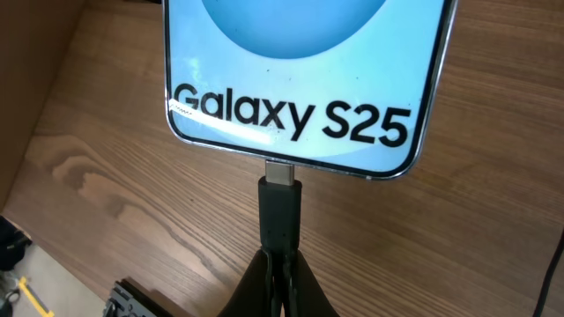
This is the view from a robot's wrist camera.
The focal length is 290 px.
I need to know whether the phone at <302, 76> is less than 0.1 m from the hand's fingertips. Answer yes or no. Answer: Yes.
